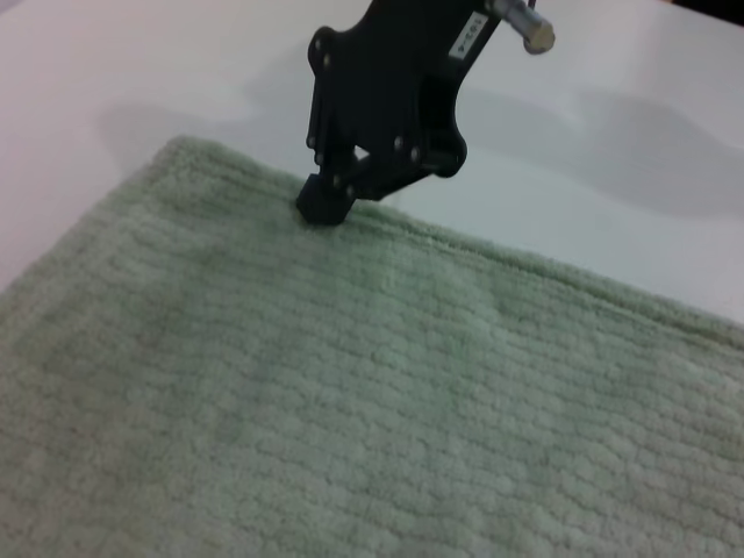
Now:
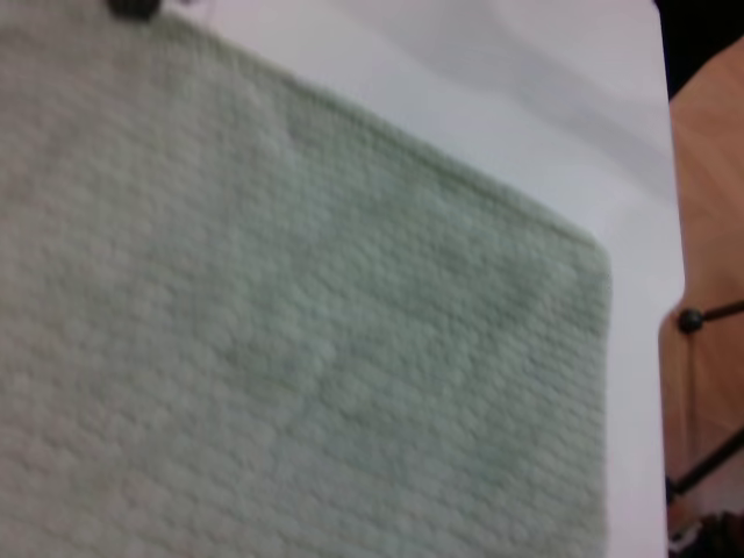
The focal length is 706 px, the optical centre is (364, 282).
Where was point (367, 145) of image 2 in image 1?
[589, 310]
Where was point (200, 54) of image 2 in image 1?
[393, 240]
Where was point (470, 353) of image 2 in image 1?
out of view
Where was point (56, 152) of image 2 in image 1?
[262, 379]
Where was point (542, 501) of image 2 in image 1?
out of view
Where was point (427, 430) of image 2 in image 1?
out of view
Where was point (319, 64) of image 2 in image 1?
[516, 224]
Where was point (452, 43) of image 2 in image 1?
[659, 169]
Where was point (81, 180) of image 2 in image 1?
[290, 407]
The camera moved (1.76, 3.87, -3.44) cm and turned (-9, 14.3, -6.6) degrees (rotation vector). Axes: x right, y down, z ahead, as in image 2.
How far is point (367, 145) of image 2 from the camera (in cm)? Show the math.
Match in image 1: (589, 310)
Lens distortion: small
With the camera's turn undone = (589, 310) rotated by (9, -14.3, 6.6) degrees = (408, 214)
Shift in y = 214 - 145 = 69 px
Pixels from centre = 214 - 282 = -68 px
Depth = (focal length × move down - pixels from centre × move ahead) / shift = (706 × 3.87 - (-68) × (-3.44)) / 69 = (2732.22 - 233.92) / 69 = 2498.3 / 69 = 36.2 cm
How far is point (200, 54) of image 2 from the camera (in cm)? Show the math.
Match in image 1: (393, 240)
Lens distortion: small
With the camera's turn undone = (393, 240) rotated by (9, -14.3, 6.6) degrees = (225, 118)
Shift in y = 118 - 54 = 64 px
Pixels from centre = 118 - 282 = -164 px
Depth = (focal length × move down - pixels from centre × move ahead) / shift = (706 × 3.87 - (-164) × (-3.44)) / 64 = (2732.22 - 564.16) / 64 = 2168.06 / 64 = 33.9 cm
